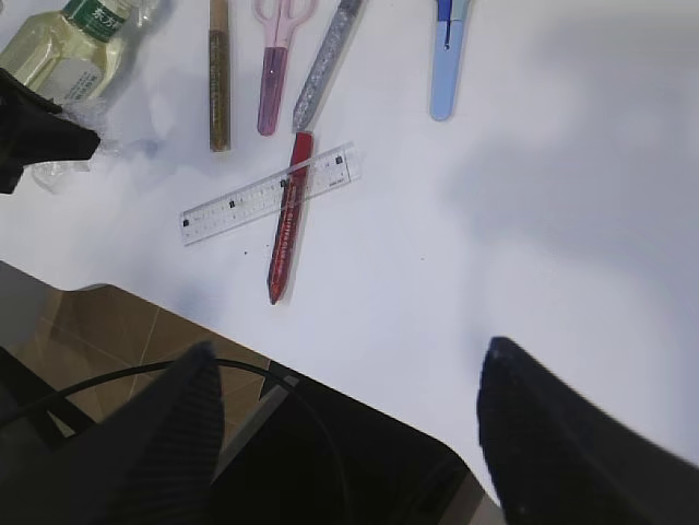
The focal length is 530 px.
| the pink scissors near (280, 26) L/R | left |
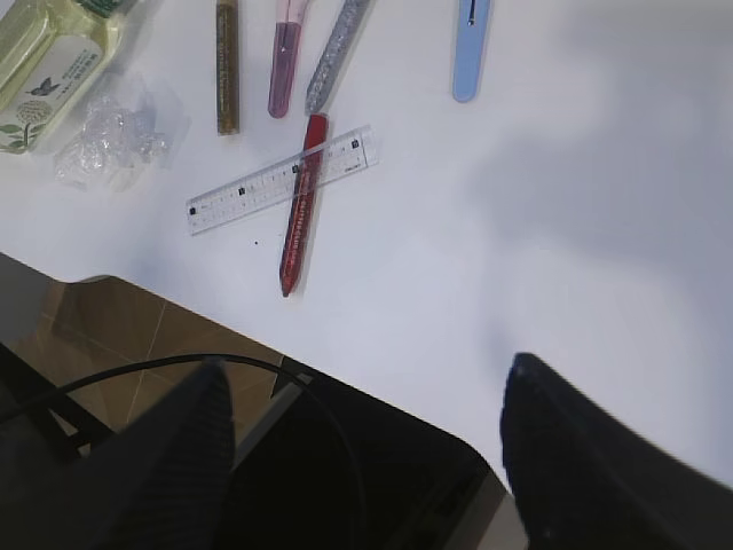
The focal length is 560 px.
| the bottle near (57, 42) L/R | left |
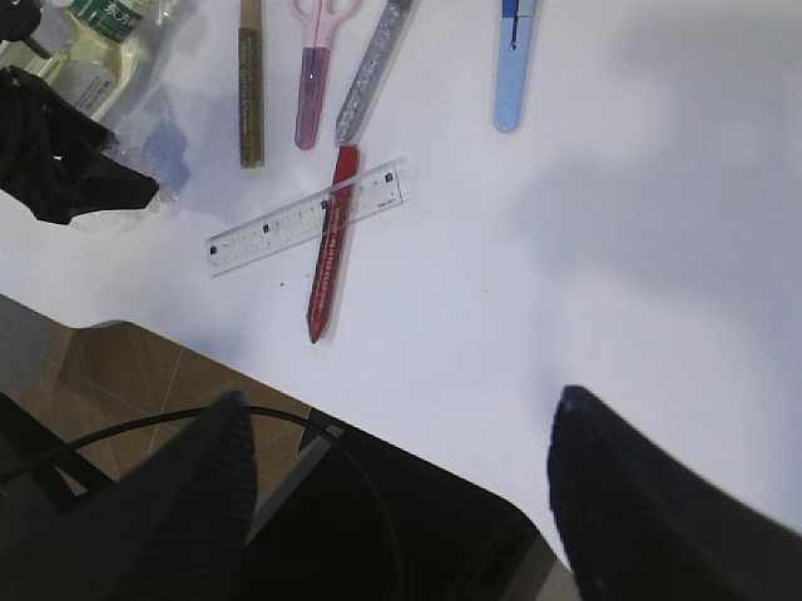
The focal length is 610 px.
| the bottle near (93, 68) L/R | left |
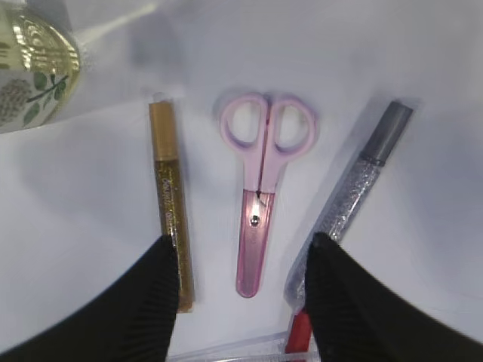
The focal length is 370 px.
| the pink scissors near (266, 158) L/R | right |
